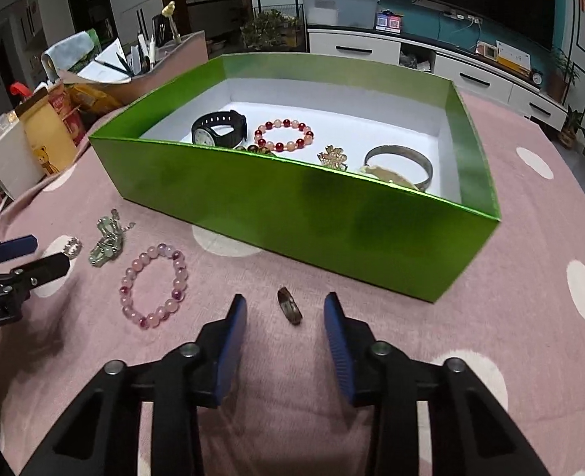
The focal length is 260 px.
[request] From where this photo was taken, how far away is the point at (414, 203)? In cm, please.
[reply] Roughly 9 cm from the viewpoint.
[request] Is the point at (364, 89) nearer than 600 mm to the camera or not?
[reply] yes
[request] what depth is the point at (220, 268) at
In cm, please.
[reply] Maybe 16 cm.
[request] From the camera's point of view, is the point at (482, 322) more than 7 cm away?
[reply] yes
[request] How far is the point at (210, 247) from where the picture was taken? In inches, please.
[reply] 7 in from the camera.
